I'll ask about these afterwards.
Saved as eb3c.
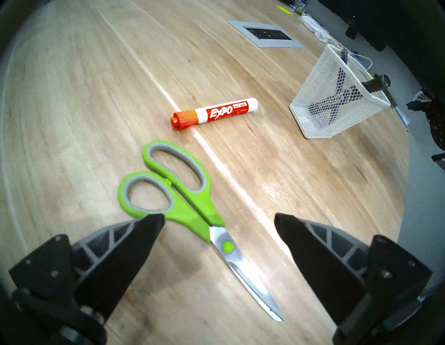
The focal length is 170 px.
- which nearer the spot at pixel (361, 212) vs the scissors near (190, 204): The scissors near (190, 204)
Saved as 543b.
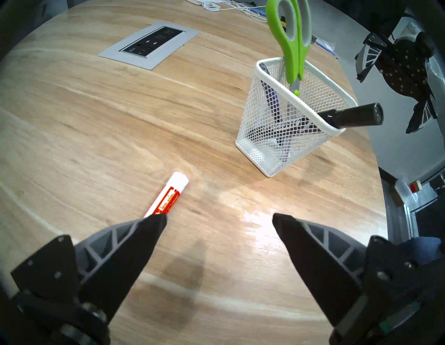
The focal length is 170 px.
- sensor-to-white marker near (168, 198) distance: 15.7 centimeters
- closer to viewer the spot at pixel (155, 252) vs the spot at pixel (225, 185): The spot at pixel (155, 252)
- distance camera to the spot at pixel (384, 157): 138.1 centimeters
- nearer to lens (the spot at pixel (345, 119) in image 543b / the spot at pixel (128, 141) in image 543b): The spot at pixel (345, 119) in image 543b
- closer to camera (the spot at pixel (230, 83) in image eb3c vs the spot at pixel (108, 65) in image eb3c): The spot at pixel (108, 65) in image eb3c
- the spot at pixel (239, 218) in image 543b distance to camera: 18.4 centimeters
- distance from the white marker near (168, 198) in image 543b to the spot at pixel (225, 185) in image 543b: 7.0 centimeters
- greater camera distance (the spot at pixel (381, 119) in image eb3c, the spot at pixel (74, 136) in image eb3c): The spot at pixel (381, 119) in image eb3c
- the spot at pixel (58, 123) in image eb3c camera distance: 14.3 centimeters
